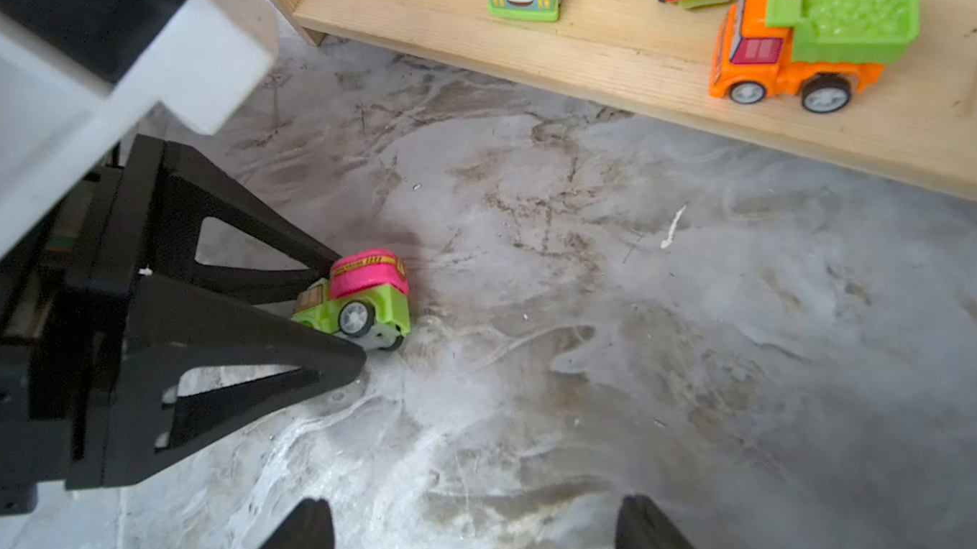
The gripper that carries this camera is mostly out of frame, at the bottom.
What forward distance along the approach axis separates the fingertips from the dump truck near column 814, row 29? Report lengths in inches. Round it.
3 in.
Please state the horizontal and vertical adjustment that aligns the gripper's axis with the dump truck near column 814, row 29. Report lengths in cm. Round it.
Right 10 cm, then up 8 cm.
